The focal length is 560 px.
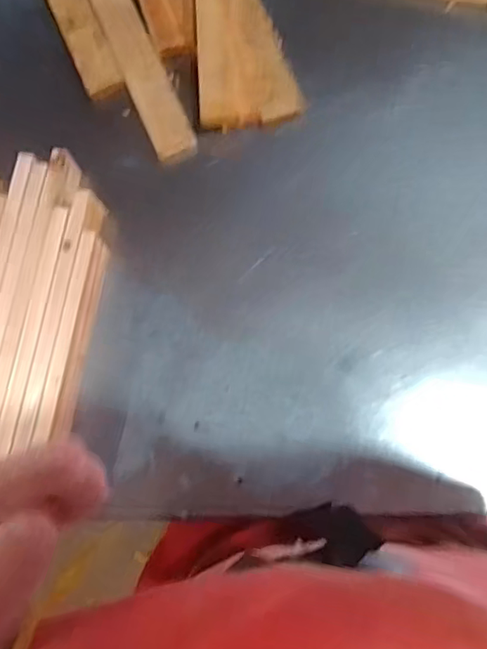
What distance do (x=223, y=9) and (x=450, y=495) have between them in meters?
0.63

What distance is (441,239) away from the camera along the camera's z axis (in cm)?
64.7

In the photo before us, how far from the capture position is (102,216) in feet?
2.20

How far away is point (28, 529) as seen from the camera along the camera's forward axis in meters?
0.24

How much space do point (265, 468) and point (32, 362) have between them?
26.8 centimetres

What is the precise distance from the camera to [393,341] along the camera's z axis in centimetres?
61.3

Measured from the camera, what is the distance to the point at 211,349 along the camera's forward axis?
624 millimetres

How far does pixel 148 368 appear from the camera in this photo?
2.052 ft

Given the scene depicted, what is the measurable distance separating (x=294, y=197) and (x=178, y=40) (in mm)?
260

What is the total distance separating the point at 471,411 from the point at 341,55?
49.0 centimetres

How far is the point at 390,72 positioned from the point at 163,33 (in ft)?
0.99

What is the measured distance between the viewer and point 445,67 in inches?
28.47

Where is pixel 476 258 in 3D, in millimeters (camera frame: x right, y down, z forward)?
(272, -77, 636)

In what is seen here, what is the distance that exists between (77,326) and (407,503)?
392 mm

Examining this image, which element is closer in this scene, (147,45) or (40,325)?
(40,325)

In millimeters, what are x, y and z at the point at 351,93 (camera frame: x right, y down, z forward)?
(144, -305, 733)

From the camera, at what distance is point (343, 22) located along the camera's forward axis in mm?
738

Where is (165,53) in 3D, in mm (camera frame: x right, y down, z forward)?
(-98, -344, 719)

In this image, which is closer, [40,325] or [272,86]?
[40,325]

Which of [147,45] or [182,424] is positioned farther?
[147,45]

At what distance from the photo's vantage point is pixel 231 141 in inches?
27.38
